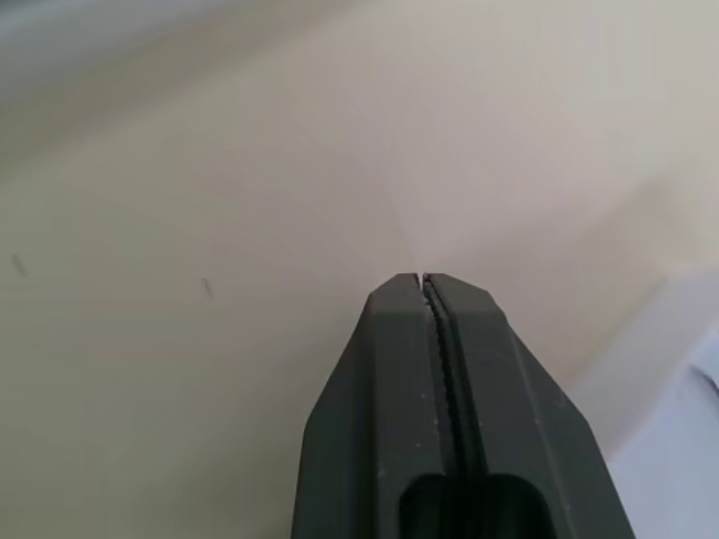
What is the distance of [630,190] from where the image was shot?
128mm

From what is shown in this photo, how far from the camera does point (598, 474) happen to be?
62 millimetres

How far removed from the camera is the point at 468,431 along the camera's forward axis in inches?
2.45

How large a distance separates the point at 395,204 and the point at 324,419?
0.051 m

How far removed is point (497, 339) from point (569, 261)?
0.054 meters

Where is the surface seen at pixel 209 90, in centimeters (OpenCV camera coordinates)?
(-2.5, -3.0, 10.0)

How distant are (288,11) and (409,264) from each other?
1.99 inches

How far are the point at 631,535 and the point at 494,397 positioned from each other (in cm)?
1.8

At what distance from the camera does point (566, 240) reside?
12.0cm

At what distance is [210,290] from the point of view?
0.311 feet

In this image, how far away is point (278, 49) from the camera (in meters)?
0.105

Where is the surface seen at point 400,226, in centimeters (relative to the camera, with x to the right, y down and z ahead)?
(0.7, -0.8, 10.8)

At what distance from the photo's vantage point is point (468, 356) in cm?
6.9

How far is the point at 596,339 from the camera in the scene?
0.388 feet

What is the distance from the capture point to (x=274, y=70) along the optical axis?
0.104 metres

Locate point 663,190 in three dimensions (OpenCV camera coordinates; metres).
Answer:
(0.068, -0.018, 0.132)

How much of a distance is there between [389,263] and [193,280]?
0.033 m
